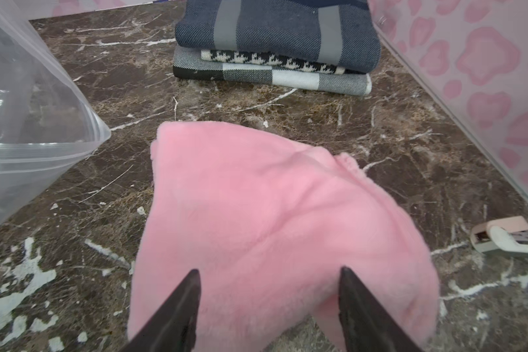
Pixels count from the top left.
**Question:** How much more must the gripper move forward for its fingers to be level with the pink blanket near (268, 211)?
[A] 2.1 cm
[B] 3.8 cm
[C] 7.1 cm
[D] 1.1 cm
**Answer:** C

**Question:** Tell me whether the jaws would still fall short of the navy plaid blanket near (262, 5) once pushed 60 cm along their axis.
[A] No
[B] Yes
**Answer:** A

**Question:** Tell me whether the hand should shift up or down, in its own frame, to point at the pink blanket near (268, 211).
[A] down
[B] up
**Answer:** A

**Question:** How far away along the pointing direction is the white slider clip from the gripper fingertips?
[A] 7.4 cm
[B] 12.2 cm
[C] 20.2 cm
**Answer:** B

